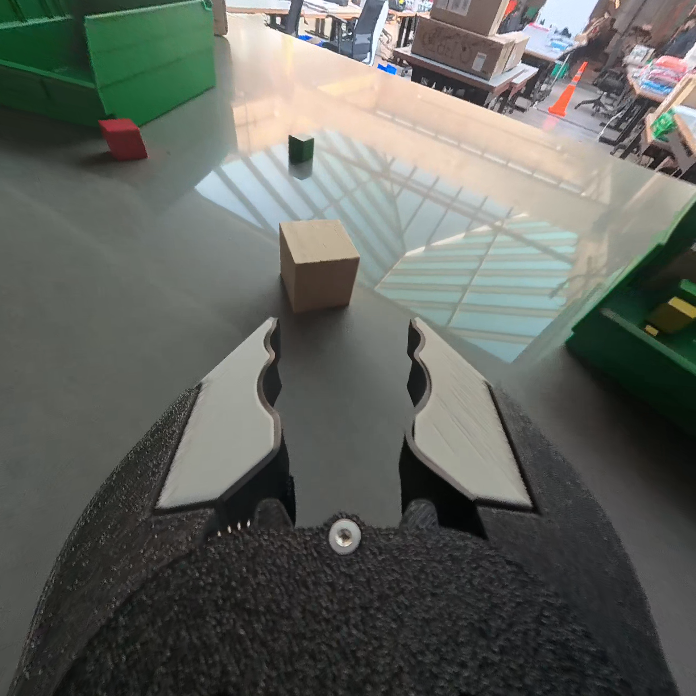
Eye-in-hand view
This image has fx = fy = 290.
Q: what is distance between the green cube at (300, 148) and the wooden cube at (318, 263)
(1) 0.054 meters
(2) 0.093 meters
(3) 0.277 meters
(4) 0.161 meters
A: 3
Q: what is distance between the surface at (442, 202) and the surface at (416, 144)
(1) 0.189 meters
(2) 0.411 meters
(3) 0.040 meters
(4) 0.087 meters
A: 1
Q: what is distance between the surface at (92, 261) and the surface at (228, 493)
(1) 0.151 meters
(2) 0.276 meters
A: 2
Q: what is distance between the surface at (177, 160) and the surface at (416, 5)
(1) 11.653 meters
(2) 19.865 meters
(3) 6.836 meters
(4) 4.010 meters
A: 3
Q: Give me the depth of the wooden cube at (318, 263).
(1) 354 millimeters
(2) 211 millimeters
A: 2
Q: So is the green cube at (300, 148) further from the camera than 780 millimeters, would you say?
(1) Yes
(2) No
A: 2
